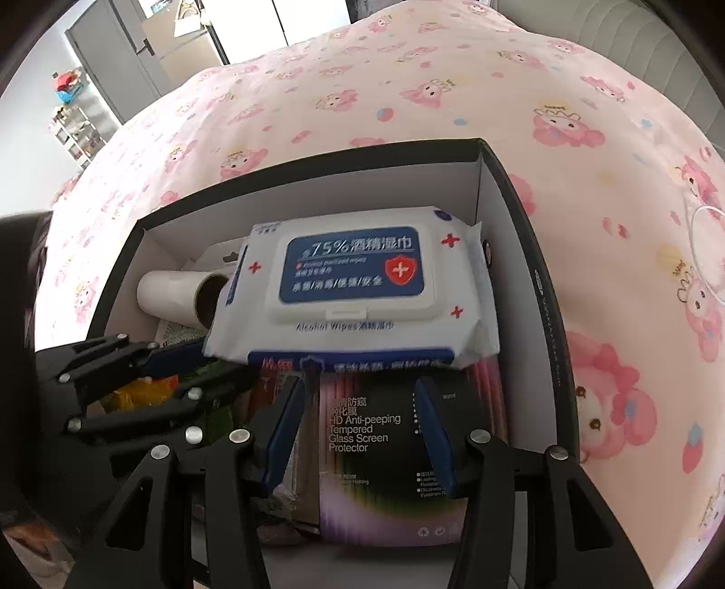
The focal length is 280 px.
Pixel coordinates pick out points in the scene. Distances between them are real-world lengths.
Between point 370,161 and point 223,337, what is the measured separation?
5.40 inches

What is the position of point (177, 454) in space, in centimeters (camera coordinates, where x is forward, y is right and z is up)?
(6.4, -5.6, -4.5)

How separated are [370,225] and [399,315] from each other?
0.06 meters

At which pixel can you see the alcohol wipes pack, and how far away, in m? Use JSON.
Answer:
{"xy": [354, 290], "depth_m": 0.139}

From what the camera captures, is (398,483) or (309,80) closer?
(398,483)

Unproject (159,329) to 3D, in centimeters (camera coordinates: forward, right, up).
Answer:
(21.7, -19.1, -1.9)

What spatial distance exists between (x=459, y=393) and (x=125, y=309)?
26.7 cm

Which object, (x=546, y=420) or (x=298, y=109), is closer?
(x=546, y=420)

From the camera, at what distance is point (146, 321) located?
20.6cm

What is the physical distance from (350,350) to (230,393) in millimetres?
65

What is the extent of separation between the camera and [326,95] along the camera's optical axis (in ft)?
1.27

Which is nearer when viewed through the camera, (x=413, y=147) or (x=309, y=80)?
(x=413, y=147)

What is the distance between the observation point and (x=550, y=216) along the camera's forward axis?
163 mm

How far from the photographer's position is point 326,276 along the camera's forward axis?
0.474 ft

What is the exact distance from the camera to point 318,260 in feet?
0.49

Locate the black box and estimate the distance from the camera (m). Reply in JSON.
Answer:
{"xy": [539, 281], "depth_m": 0.092}

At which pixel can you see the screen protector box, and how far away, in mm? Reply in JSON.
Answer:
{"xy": [375, 458], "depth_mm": 130}

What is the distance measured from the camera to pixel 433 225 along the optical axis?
14.9 cm

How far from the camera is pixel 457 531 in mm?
102

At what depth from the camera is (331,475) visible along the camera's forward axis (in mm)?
131
